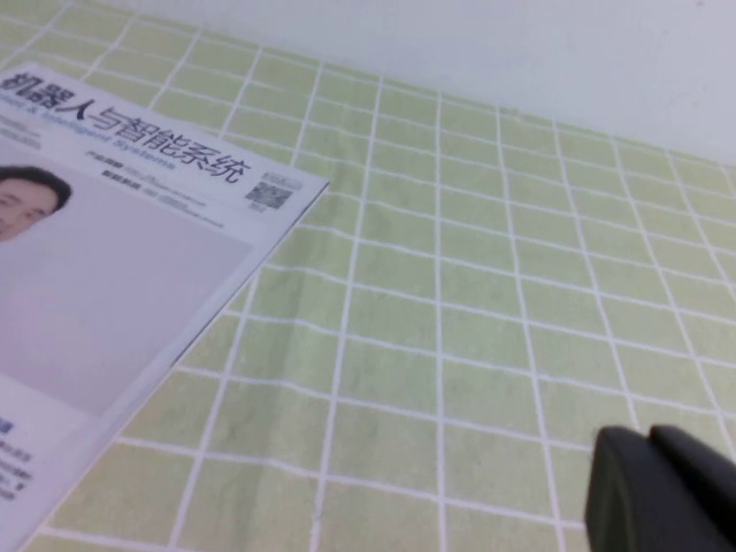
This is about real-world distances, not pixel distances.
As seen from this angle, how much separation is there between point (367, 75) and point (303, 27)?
0.201 feet

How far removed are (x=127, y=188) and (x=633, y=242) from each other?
12.50 inches

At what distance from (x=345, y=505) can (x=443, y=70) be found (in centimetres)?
39.2

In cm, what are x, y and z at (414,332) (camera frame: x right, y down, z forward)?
(2.5, 2.1, 34.9)

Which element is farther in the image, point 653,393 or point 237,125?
point 237,125

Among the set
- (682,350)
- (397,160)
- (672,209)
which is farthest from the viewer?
(672,209)

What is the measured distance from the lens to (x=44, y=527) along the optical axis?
0.780 ft

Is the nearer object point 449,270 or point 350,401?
point 350,401

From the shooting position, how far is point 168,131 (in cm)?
43.0

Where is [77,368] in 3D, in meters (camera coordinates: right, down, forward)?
(-0.118, 0.032, 0.287)

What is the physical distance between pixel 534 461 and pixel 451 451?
3.8 cm

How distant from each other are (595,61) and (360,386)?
1.184 feet

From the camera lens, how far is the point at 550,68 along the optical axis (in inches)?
21.51

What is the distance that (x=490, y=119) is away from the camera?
1.806 ft

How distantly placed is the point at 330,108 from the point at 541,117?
183 millimetres

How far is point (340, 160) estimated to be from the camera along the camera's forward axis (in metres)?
0.454

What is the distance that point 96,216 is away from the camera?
0.357 metres

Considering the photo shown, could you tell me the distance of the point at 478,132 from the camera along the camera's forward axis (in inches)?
20.84

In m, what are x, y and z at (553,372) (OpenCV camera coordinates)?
(0.095, 0.041, 0.352)

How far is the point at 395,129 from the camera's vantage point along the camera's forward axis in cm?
50.1

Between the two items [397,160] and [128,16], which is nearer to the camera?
[397,160]

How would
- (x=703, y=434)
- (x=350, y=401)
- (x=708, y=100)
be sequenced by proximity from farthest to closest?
(x=708, y=100), (x=703, y=434), (x=350, y=401)

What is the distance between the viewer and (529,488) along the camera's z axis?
0.970ft
